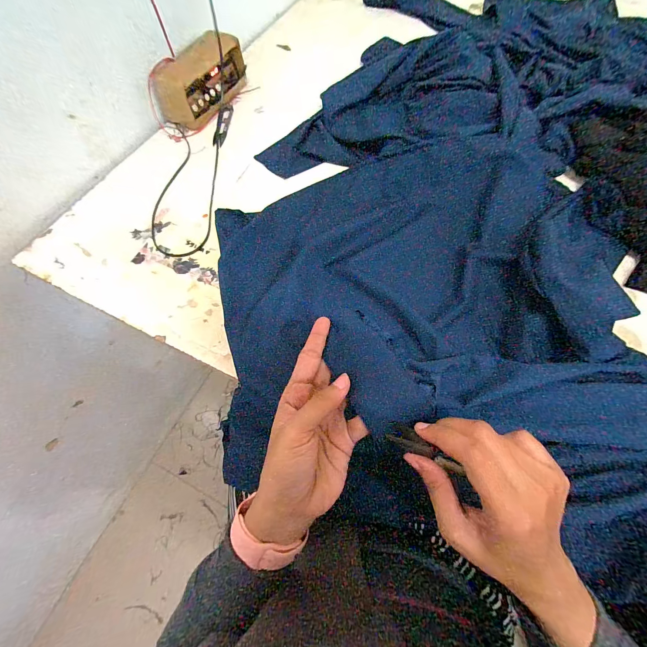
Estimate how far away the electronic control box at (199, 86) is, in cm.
57.3
